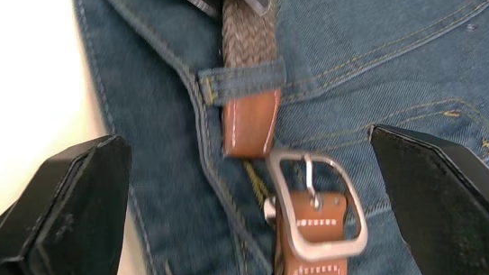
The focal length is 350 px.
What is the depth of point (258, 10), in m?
0.146
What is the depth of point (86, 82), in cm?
15.8
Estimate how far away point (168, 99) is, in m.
0.152
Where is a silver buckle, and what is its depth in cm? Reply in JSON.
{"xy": [312, 252], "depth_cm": 12.1}
